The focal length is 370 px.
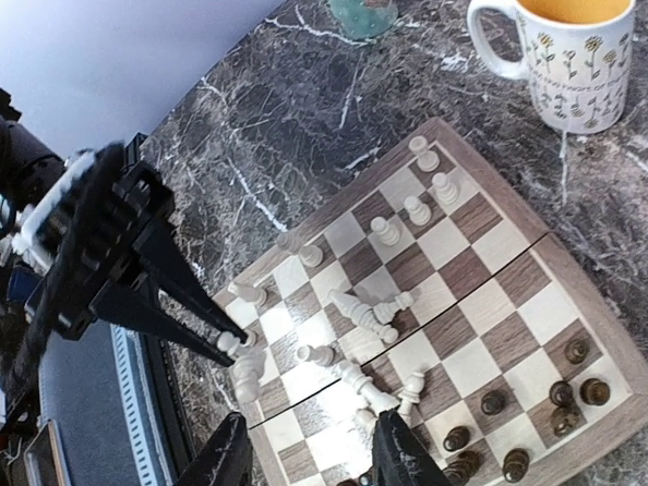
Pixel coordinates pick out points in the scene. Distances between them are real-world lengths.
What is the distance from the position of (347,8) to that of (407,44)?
8.2 cm

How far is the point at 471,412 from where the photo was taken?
21.3cm

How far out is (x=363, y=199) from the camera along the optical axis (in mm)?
315

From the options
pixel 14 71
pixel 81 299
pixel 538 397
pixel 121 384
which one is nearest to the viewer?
pixel 81 299

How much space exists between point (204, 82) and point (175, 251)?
1.806ft

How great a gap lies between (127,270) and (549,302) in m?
0.257

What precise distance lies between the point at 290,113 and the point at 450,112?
0.204 m

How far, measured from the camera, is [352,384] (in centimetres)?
24.8

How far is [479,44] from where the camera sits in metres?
0.263

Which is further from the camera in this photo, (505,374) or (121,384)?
(121,384)

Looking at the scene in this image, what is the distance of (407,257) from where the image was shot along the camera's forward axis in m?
0.276

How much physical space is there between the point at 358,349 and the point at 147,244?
0.170 m

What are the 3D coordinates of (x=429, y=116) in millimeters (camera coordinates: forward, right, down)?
(337, 102, -122)

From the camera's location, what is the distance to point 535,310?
8.42 inches

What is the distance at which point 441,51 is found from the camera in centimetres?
35.6

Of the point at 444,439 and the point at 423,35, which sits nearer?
the point at 444,439

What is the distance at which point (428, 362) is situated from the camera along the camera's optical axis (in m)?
0.240

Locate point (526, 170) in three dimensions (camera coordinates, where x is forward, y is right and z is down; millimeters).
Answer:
(270, 165, -58)

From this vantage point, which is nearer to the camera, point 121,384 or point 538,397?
point 538,397

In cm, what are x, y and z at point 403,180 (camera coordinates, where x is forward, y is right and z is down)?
(30.1, 6.5, -5.1)

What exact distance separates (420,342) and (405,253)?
6.8cm

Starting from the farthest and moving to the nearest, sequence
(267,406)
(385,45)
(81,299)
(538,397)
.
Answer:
(385,45)
(267,406)
(538,397)
(81,299)

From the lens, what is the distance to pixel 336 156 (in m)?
0.382
